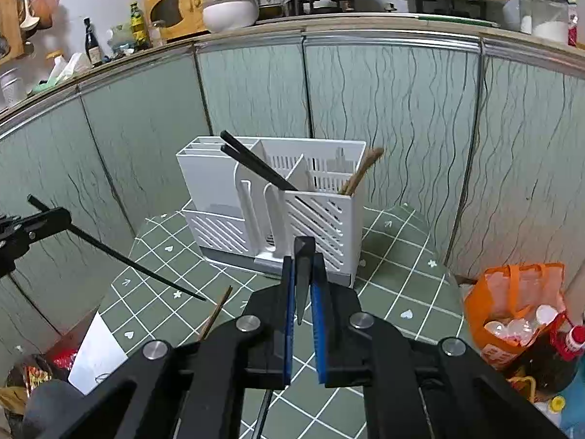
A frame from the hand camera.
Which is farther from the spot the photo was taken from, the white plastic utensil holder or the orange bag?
orange bag
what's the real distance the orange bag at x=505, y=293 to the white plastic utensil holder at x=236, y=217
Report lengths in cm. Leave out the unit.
61.1
